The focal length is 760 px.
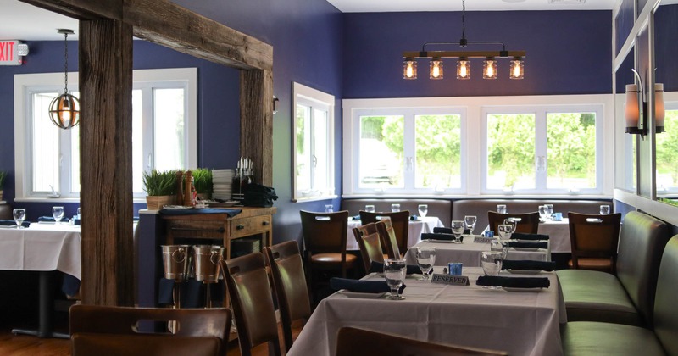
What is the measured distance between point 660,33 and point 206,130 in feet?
12.2

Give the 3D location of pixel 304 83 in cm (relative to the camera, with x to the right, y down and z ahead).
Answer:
(-34, -94, 762)

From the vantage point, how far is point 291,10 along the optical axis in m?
7.19

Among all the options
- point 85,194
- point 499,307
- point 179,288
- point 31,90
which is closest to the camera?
point 499,307

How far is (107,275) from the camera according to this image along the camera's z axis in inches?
169

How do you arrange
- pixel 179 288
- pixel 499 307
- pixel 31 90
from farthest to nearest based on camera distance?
pixel 31 90, pixel 179 288, pixel 499 307

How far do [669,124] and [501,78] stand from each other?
4.40 metres

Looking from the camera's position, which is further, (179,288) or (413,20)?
(413,20)

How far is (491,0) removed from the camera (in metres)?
8.38

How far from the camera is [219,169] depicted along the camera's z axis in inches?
247

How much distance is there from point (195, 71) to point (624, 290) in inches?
163

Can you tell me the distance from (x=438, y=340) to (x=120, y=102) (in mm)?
2443

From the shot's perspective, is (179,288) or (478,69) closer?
(179,288)

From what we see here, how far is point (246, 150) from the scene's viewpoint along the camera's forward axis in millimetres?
6363

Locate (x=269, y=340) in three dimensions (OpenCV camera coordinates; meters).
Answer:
(-0.28, 0.66, 3.09)

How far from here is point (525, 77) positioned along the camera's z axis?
29.0 ft

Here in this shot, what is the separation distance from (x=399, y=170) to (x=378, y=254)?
4.35m

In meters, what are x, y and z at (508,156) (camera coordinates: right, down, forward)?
(1.98, -0.25, 8.93)

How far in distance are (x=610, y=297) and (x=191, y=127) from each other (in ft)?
12.8

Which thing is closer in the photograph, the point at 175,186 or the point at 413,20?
the point at 175,186

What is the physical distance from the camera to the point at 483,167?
8.98m

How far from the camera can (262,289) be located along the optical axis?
3080 millimetres

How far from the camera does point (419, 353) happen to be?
1.57 metres
